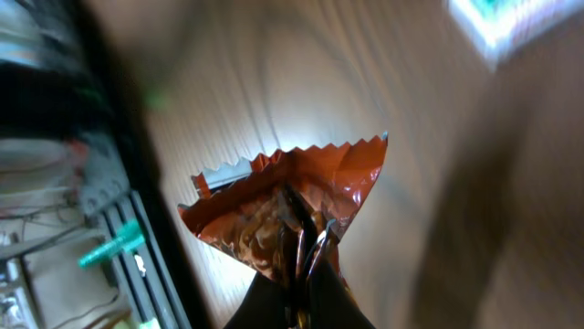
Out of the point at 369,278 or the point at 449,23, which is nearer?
the point at 449,23

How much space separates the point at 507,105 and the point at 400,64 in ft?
0.22

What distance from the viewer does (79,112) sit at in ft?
0.90

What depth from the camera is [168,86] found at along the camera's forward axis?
273mm

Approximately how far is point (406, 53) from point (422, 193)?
9.0cm

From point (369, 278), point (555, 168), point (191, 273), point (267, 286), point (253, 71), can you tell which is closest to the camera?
point (267, 286)

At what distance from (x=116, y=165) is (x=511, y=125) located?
300 mm

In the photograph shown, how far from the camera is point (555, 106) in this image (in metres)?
0.16

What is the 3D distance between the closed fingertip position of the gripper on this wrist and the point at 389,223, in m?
0.12

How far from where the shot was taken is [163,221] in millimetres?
275

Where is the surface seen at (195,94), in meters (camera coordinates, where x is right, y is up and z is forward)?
(-0.082, 0.060, 0.260)

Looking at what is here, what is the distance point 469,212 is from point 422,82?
0.278ft

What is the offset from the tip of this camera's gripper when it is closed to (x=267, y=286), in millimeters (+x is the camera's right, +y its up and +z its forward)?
(-5, 6, -26)

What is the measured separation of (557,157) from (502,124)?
31 mm

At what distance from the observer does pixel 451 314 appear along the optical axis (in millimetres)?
183

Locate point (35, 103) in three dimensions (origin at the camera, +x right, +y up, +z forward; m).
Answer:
(-0.212, 0.049, 0.244)

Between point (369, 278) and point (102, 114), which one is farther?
point (102, 114)

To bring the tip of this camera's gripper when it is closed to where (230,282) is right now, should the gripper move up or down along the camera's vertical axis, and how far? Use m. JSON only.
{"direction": "down", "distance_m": 0.066}

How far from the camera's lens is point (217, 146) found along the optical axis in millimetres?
252

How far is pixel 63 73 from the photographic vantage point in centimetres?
27.9

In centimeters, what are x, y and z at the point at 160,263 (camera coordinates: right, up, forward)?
(-11.4, -8.9, 26.0)

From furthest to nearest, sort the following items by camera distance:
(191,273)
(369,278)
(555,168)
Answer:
1. (191,273)
2. (369,278)
3. (555,168)

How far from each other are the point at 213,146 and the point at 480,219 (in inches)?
7.91

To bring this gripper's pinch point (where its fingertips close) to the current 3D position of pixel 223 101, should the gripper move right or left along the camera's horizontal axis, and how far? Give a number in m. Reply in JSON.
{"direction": "left", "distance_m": 0.055}

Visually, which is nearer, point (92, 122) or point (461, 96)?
point (461, 96)

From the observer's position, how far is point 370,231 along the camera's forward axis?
0.20 metres

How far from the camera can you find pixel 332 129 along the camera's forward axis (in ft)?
0.69
